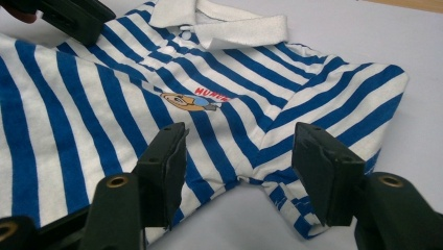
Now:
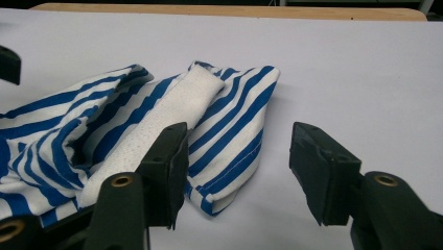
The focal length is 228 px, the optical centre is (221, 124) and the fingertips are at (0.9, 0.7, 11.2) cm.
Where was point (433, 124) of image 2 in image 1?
out of view
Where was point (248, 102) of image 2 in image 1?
[364, 108]
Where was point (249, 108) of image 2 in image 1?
[366, 117]
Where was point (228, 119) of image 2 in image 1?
[329, 121]
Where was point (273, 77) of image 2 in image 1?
[401, 84]
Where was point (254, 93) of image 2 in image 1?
[376, 99]
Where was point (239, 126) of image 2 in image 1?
[353, 136]
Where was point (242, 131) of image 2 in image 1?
[357, 145]
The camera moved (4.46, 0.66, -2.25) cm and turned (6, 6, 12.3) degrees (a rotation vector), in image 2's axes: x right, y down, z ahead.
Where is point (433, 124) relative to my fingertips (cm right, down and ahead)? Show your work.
In image 1: out of view, so can't triangulate
Depth by eye ≈ 15.2 cm
Right of the camera ≈ 14.3 cm
Down from the camera ≈ 0.0 cm
Offset = (right, down, depth) − fingertips = (14.3, 0.0, 15.2) − (0.9, 0.7, 11.2) = (13.4, -0.7, 4.0) cm
Would closing now pinch that exact spot? no
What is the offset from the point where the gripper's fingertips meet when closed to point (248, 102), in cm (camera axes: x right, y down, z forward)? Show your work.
In image 1: (364, 108)
Lens distortion: small
With the camera's turn undone = (364, 108) rotated by (-6, -6, -12.3) degrees = (328, 106)
Shift in x = 328 − 248 = 80 px
Pixels from centre = 328 − 221 = 107 px
Depth = (focal length × move right − pixels from centre × move ahead) ÷ shift = (228 × 4.46 − 107 × (-2.25)) ÷ 80 = (1016.88 − (-240.75)) ÷ 80 = 1257.63 ÷ 80 = 15.7 cm
Right of the camera = (x − centre x) × depth ÷ focal length = (248 − 221) × 15.7 ÷ 228 = 1.9 cm
Down from the camera = (y − centre y) × depth ÷ focal length = (102 − 124) × 15.7 ÷ 228 = -1.5 cm
Offset = (right, down, depth) − fingertips = (1.9, -1.5, 15.7) − (0.9, 0.7, 11.2) = (1.0, -2.2, 4.5) cm
Would closing now pinch that exact spot? no
